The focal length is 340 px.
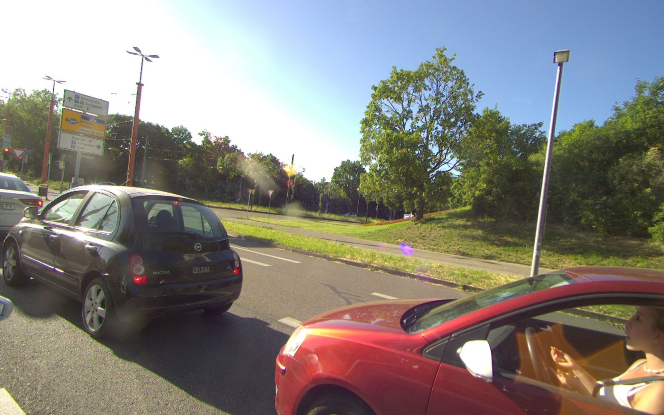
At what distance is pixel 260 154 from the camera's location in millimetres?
46750

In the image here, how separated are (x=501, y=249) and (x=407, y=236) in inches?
230

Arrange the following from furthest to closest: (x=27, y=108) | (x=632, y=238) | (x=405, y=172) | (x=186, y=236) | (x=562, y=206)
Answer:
(x=27, y=108), (x=405, y=172), (x=562, y=206), (x=632, y=238), (x=186, y=236)

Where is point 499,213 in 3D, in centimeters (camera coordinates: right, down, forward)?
(986, -17, 2027)

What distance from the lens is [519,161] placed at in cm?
1936

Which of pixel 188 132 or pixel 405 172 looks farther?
pixel 188 132

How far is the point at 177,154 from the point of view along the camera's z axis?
2634 inches

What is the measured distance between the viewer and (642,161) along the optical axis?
660 inches

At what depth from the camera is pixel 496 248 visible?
17.1 meters

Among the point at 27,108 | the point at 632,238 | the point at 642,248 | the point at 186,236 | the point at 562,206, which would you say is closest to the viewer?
the point at 186,236

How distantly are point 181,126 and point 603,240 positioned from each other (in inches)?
3057

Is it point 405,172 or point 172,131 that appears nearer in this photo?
point 405,172

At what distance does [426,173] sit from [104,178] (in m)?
66.0

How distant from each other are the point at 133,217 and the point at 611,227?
793 inches

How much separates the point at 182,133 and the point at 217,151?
8.75m

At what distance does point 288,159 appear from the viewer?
50.8 meters

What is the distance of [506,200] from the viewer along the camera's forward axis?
788 inches

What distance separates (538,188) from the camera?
19831 millimetres

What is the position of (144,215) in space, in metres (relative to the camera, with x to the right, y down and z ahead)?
(-2.04, -0.02, 3.69)

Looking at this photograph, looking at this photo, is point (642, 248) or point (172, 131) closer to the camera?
point (642, 248)

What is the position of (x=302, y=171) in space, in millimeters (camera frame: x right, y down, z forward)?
(-5760, -8052, 62803)

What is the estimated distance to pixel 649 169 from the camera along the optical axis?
1643 cm

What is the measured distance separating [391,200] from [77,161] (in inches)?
2185
